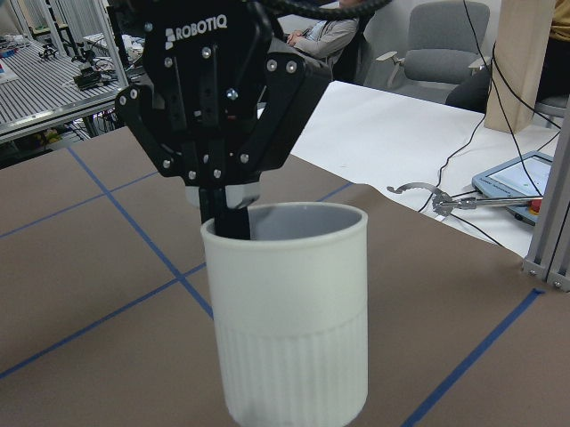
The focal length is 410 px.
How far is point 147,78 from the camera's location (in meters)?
0.230

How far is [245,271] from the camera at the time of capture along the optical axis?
17.7 cm

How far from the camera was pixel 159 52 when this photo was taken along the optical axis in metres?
0.217

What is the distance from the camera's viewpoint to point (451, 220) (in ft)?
2.823

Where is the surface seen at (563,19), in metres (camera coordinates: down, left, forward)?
(-0.636, -0.915, 1.343)

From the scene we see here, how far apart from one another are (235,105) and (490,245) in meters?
0.565

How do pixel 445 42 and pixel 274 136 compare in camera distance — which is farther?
pixel 445 42

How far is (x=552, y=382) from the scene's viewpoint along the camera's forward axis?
0.452 m

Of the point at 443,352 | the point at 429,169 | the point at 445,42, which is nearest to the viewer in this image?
the point at 443,352

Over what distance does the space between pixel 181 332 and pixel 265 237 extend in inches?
15.79

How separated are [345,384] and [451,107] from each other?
137.1cm

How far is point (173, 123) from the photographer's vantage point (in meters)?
0.221

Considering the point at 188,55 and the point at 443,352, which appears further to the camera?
the point at 443,352

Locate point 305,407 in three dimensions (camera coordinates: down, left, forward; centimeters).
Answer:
(8.9, -0.9, 18.6)

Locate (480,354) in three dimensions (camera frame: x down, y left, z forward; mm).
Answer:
(171, -234, 492)

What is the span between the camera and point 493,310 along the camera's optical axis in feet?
1.776

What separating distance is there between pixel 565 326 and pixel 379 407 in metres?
0.258

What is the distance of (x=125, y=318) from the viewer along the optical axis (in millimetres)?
621

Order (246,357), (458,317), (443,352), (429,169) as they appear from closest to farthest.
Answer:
(246,357), (443,352), (458,317), (429,169)

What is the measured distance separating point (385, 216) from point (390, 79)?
201.9 centimetres

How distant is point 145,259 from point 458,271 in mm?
521

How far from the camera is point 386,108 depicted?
56.90 inches

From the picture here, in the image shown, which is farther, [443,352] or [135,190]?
[135,190]
